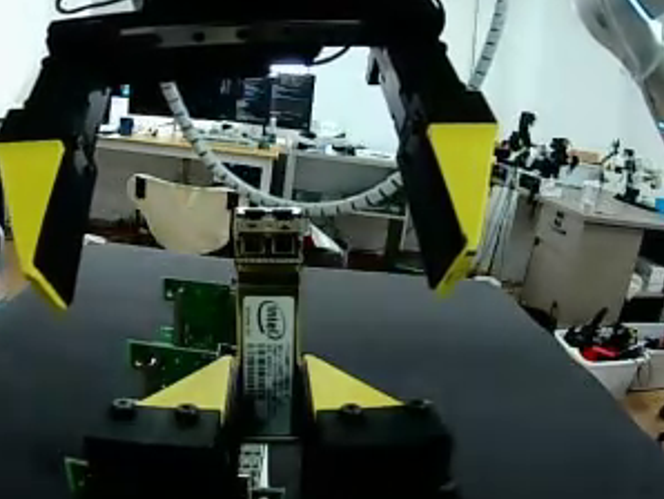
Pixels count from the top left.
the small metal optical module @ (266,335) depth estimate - 0.11 m
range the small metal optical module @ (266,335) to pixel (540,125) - 3.44 m
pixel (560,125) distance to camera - 3.06 m
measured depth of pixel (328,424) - 0.08 m
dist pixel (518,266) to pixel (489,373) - 2.30 m
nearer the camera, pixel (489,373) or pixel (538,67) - pixel (489,373)
